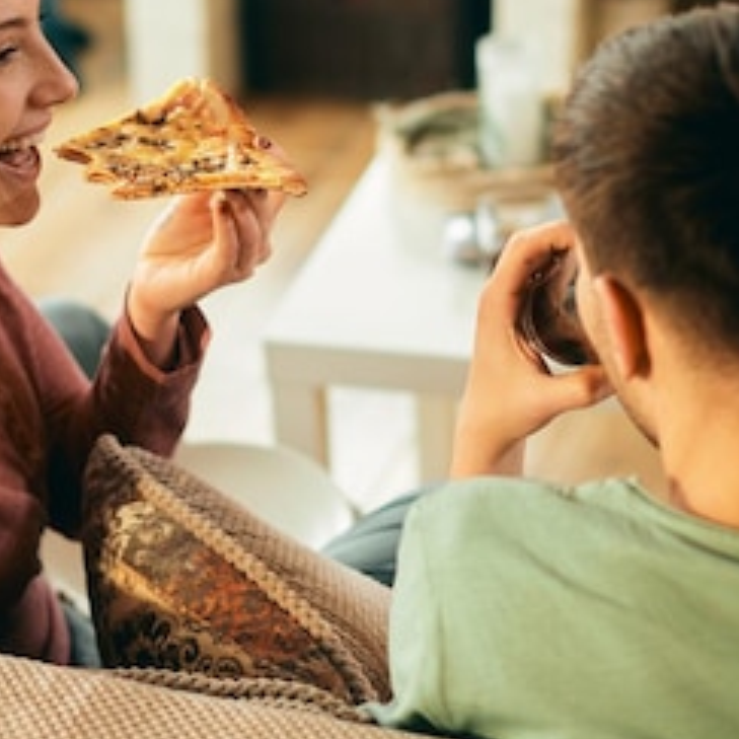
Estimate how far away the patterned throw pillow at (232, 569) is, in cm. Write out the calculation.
Edges: (81, 548), (388, 629)
Actual size ≈ 20.4 cm
Apparent size = √((388 − 81)² + (629 − 548)²) = 318 px
Focal length ≈ 2260 px
Distance from the camera = focal length × actual size ÷ apparent size = 2260 × 20.4 ÷ 318 = 145.0 cm
